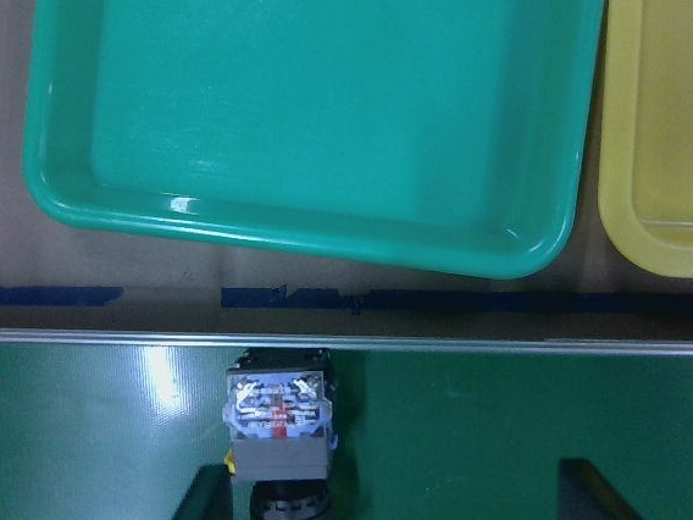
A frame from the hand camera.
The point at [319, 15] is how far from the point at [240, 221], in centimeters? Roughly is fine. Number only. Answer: 11
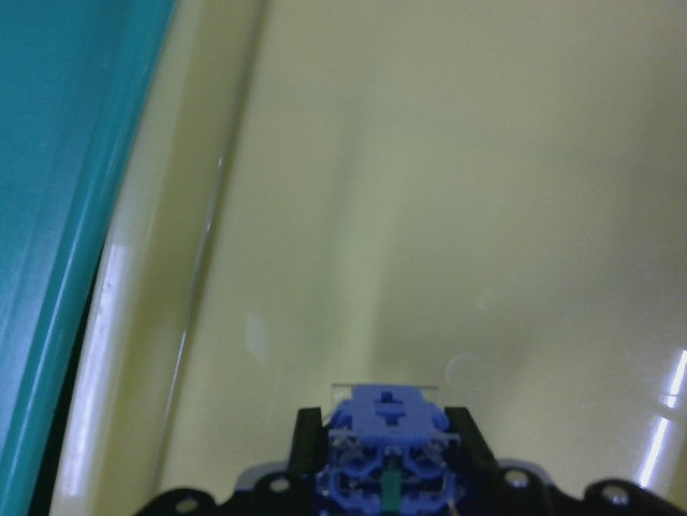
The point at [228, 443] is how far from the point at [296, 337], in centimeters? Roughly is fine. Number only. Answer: 5
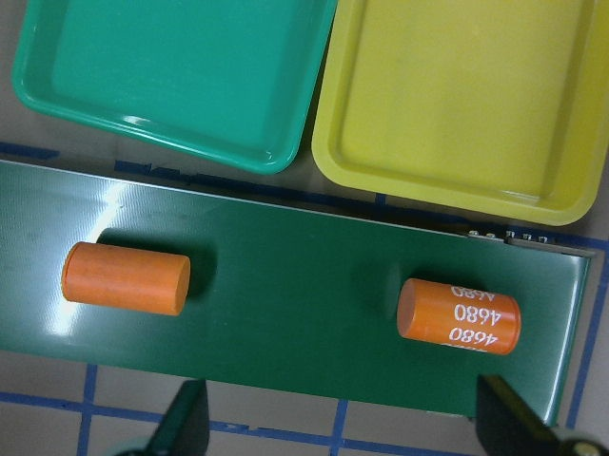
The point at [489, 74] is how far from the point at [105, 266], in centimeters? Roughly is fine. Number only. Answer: 37
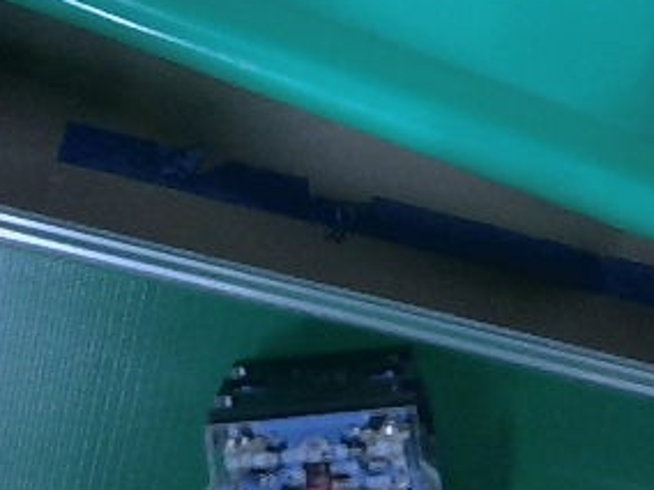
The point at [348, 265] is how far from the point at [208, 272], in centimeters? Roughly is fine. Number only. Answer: 7
